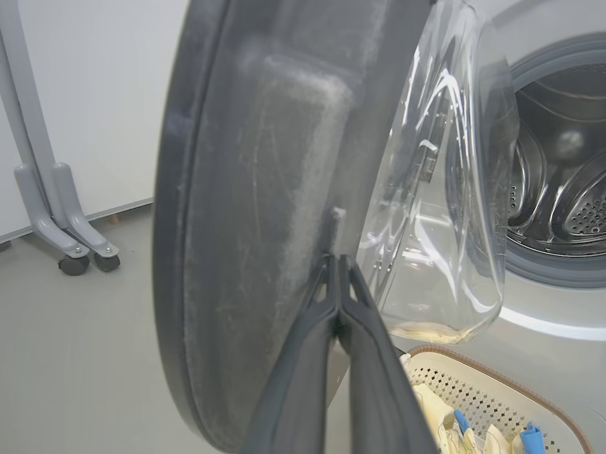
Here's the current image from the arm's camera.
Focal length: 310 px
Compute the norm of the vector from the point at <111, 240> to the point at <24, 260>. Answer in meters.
0.187 m
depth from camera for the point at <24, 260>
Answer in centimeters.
80.4 cm
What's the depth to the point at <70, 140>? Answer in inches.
30.0 in
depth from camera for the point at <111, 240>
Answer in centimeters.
89.7 cm
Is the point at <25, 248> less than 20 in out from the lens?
no
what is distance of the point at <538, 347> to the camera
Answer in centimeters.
44.5 cm
